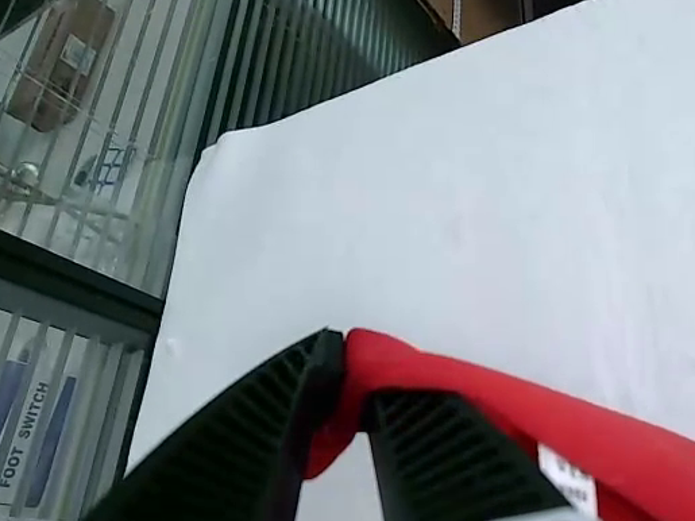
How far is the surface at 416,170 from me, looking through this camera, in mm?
422 millimetres
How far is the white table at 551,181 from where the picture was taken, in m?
0.369 metres
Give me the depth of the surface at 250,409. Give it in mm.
105 millimetres
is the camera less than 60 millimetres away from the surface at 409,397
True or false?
false
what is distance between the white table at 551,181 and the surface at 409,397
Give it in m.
0.289 metres
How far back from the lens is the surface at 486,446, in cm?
9.6 centimetres
